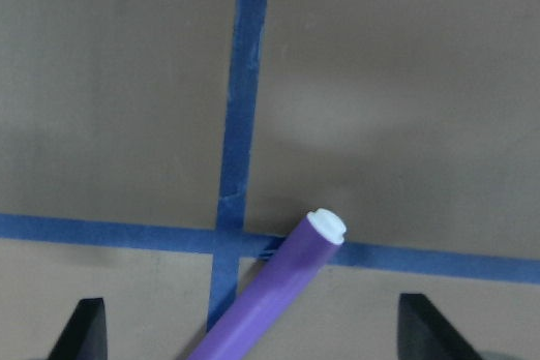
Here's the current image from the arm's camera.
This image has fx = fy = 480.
Say whether the purple pen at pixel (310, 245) is less than 4.1 centimeters from the pincer tips. yes
